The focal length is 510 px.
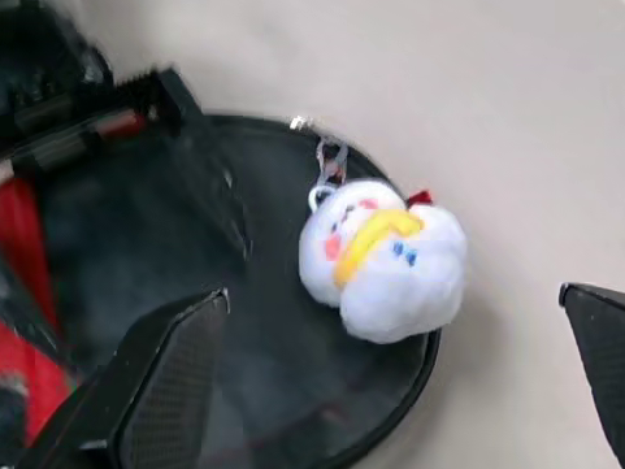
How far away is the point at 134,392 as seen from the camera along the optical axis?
0.065m

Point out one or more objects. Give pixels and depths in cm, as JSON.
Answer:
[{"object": "pom-pom", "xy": [380, 255], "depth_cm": 17.8}]

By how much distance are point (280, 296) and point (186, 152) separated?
0.234ft

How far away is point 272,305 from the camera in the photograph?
0.670ft

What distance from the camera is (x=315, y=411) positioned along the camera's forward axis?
184mm

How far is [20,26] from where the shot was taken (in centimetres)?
18.5

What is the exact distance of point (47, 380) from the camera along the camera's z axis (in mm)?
174

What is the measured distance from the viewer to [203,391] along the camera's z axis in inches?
3.50

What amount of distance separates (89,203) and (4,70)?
56 mm

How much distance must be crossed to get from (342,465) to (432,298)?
0.067 m

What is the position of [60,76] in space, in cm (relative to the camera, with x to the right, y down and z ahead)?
(-8.9, -5.6, 18.7)

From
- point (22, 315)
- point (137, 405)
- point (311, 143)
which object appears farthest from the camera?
point (311, 143)

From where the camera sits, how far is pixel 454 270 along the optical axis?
17.9cm

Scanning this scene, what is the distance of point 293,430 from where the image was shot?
179 millimetres

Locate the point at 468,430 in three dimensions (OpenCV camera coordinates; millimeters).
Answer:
(65, 81, 205)

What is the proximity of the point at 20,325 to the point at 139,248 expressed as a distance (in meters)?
0.052

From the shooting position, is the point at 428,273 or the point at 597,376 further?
the point at 428,273

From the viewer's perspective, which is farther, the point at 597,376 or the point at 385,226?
the point at 385,226
